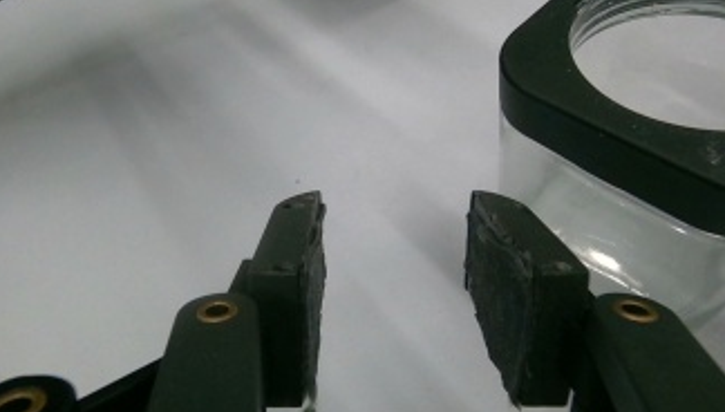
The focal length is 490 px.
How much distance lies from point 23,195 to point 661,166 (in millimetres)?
285

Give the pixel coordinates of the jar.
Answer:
(690, 128)

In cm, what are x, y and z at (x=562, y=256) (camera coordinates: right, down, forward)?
(3.0, 0.8, 7.4)

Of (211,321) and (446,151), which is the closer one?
(211,321)

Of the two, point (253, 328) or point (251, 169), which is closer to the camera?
point (253, 328)

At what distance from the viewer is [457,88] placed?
0.228 meters

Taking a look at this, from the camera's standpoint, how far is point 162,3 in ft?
1.095

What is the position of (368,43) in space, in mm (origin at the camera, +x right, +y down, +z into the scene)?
(3, -87, 261)

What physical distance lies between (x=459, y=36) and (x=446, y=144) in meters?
0.072

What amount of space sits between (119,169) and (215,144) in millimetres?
53

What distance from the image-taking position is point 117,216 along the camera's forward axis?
0.751 feet

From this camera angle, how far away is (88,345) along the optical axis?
7.57 inches

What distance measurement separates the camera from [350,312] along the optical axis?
17.7 cm

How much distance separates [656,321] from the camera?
0.068 m

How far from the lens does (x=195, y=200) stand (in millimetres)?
223

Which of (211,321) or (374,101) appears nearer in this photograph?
(211,321)

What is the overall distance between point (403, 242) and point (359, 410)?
0.206 ft

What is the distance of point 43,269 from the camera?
0.220 metres
